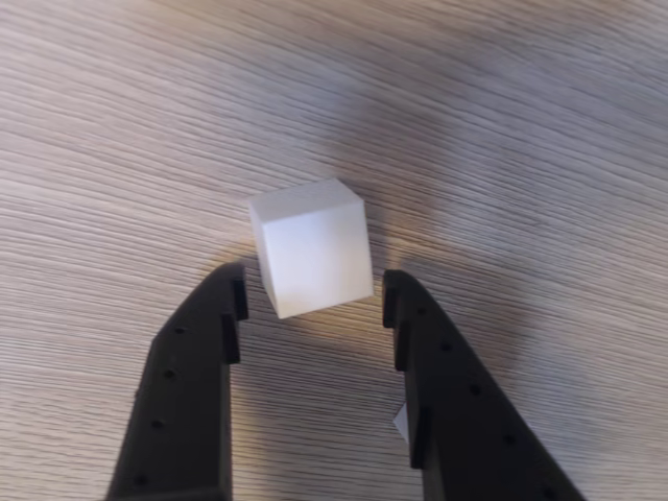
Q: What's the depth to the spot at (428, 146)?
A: About 13.0 cm from the camera.
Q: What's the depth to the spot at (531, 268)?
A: About 14.3 cm from the camera.
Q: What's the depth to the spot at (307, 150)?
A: About 12.6 cm from the camera.
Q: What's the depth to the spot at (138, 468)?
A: About 6.3 cm from the camera.
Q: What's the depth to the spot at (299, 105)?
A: About 12.3 cm from the camera.
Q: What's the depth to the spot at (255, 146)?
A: About 12.3 cm from the camera.
